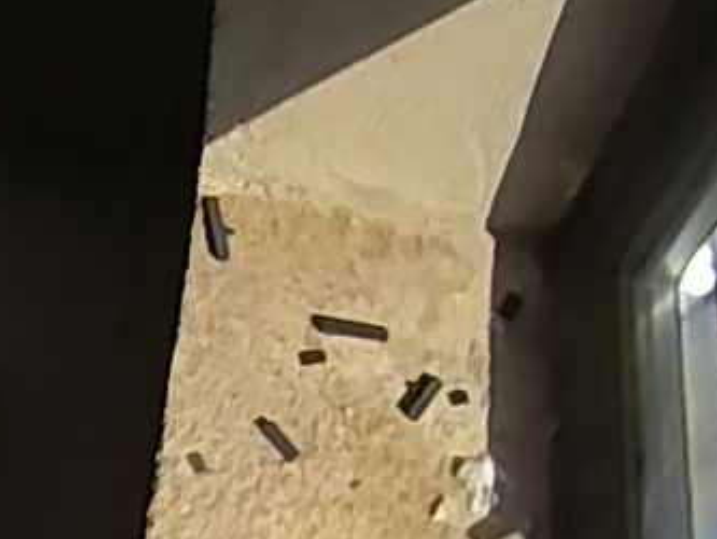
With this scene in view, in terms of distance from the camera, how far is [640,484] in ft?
2.019

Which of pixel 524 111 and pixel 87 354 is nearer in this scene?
pixel 524 111

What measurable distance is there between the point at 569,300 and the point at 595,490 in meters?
0.103

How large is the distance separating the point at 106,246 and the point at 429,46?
1.063m

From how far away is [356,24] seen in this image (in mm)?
614

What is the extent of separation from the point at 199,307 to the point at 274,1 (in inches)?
7.11

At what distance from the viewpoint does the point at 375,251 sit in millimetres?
731

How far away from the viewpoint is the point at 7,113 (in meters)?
1.573

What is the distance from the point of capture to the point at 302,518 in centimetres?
64.6

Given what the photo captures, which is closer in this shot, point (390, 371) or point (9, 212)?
point (390, 371)

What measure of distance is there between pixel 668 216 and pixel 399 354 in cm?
15.3

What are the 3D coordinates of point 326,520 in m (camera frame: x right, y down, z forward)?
(-0.018, 0.129, 0.649)

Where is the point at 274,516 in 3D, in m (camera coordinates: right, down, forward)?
(-0.044, 0.127, 0.643)

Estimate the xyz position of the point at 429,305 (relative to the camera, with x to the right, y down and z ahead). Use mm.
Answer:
(37, 20, 712)

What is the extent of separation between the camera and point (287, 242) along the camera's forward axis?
0.719 meters

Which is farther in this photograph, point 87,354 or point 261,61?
point 87,354

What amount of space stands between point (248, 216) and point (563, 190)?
174 millimetres

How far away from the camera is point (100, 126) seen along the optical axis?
1.542 m

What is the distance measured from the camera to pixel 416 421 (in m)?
0.679

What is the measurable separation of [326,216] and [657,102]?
19.1 cm

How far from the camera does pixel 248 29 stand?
621 mm
